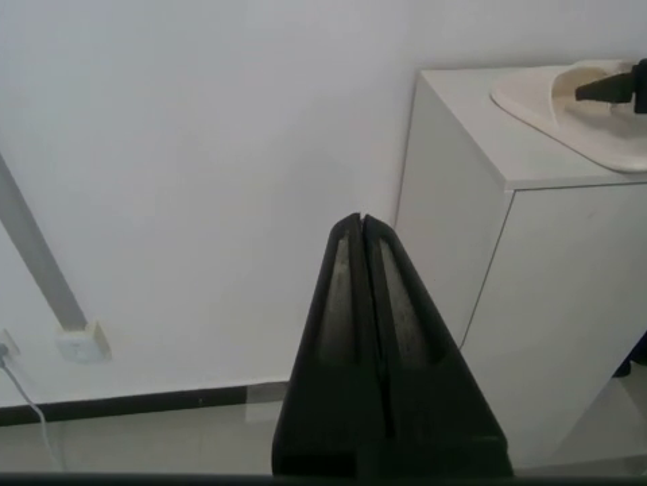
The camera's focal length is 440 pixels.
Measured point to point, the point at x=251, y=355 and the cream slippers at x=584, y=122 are 25 inches apart.
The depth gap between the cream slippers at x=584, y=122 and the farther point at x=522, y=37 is 6 inches.
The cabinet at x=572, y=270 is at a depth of 14 inches.
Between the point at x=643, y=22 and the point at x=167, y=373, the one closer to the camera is the point at x=643, y=22.
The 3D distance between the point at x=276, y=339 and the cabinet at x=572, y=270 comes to 20 inches.
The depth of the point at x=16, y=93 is 18 inches.
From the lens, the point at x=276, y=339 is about 30 inches away.
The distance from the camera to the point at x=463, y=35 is 19 inches.
